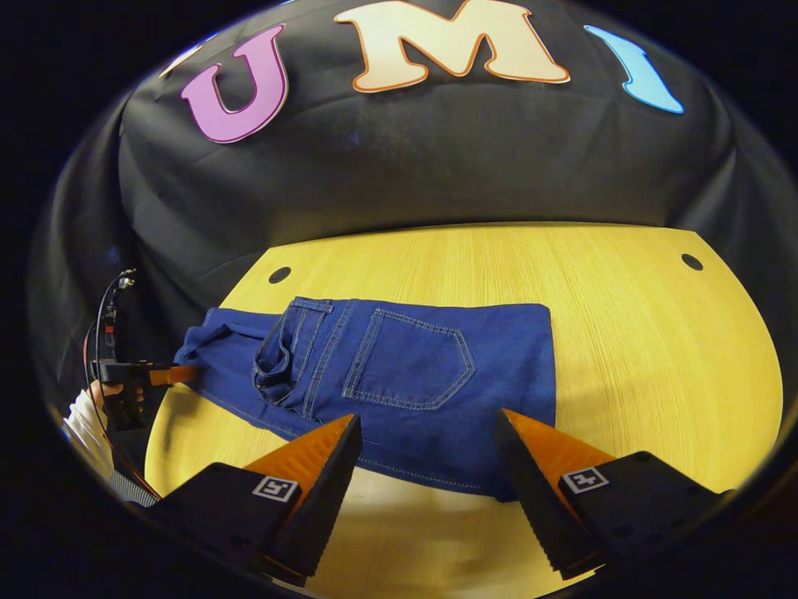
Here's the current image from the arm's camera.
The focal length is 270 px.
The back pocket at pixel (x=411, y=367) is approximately 0.124 metres in width.
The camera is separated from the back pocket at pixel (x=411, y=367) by 0.277 metres.
